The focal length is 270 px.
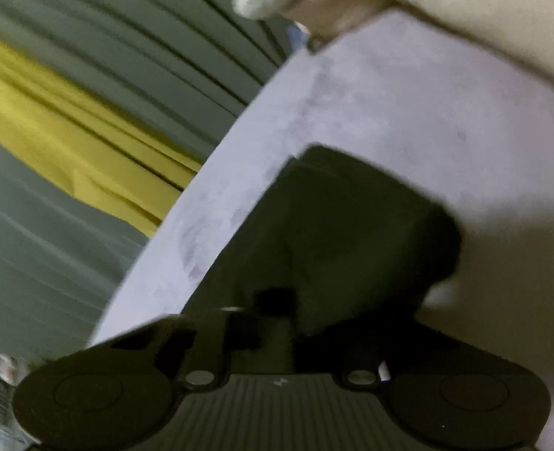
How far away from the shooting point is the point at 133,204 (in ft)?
2.905

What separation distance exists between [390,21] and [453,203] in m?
0.293

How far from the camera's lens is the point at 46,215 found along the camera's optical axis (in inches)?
34.34

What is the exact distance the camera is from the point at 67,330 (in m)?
1.199

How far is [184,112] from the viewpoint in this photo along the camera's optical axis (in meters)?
0.792

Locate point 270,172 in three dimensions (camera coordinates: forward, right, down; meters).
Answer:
(0.288, -0.007, -0.056)

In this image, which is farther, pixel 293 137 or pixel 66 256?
pixel 66 256

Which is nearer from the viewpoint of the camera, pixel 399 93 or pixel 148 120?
pixel 399 93

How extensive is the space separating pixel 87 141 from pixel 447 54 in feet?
2.998

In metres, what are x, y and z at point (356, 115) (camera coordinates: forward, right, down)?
(0.237, 0.074, -0.103)

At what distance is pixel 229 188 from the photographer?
0.332 meters

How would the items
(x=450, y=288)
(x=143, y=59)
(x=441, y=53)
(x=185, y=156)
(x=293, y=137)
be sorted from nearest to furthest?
1. (x=450, y=288)
2. (x=441, y=53)
3. (x=293, y=137)
4. (x=143, y=59)
5. (x=185, y=156)

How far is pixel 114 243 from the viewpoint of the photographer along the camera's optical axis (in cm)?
107.5

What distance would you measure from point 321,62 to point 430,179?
10.40 inches

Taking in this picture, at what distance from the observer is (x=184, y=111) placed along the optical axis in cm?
79.2

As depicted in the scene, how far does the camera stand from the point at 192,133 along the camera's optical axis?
84.4 centimetres

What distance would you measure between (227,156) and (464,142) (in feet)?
1.011

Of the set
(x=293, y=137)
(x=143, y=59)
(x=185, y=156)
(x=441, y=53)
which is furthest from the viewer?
(x=185, y=156)

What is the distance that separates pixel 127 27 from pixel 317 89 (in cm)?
68.2

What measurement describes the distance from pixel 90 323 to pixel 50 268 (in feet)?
1.414

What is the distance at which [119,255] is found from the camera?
1113 millimetres

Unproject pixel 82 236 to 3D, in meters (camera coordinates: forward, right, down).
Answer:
(0.993, -0.853, 0.039)
